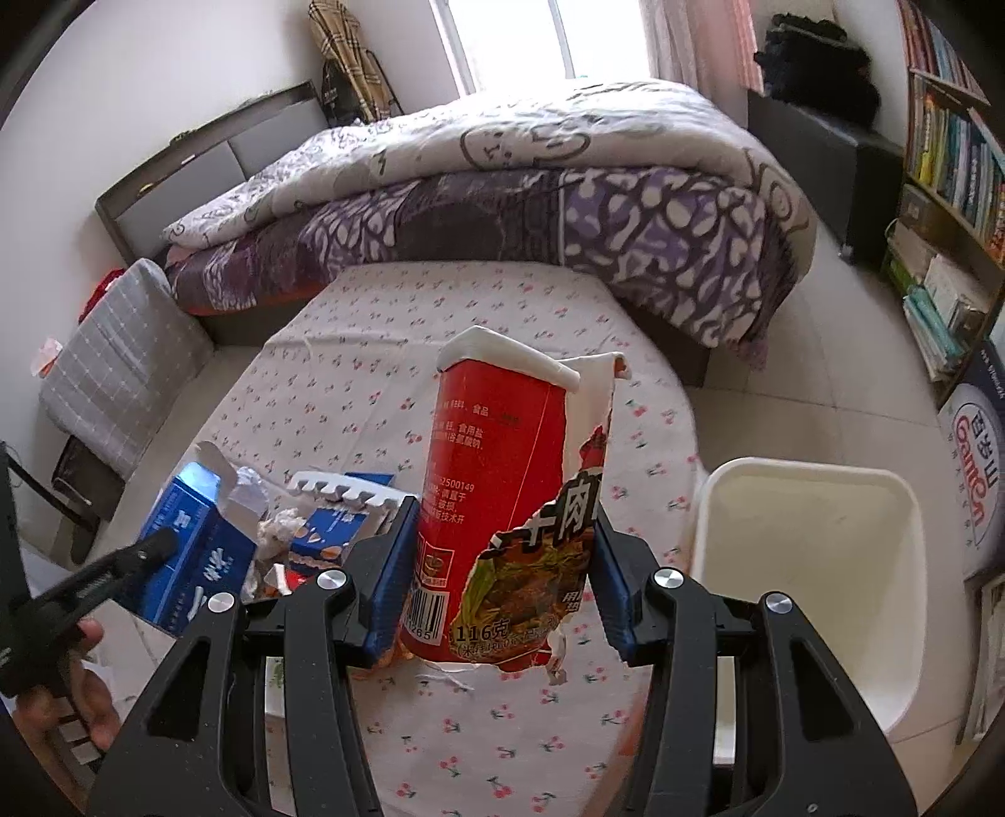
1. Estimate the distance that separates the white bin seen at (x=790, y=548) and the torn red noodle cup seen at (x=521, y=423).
395 mm
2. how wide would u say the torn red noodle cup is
45 mm
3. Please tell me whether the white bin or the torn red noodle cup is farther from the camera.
the white bin
